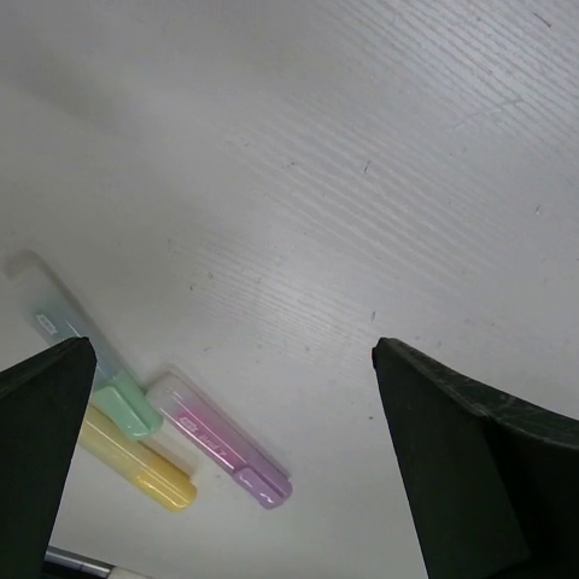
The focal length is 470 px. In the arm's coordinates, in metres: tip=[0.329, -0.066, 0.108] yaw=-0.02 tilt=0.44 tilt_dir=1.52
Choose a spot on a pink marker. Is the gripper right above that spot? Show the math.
Pink marker: at (171, 397)
Spot straight below the gripper: (237, 246)
Offset right in the image ≈ -0.039 m
Offset up in the image ≈ -0.089 m
Image right, in the arm's axes = (cos(yaw), sin(yaw)) = (cos(-0.02), sin(-0.02)) = (1.000, -0.020)
Image up, in the arm's axes = (-sin(yaw), cos(yaw)) = (0.020, 1.000)
Move = offset right × image right + offset up × image up = -0.039 × (1.000, -0.020) + (-0.089) × (0.020, 1.000) = (-0.041, -0.088) m
New position = tip + move = (0.329, -0.066) + (-0.041, -0.088) = (0.288, -0.154) m
Length of the move = √((-0.041)² + (-0.088)²) = 0.097 m
Lined up (within 0.02 m)? 0.097 ≥ 0.02, so no
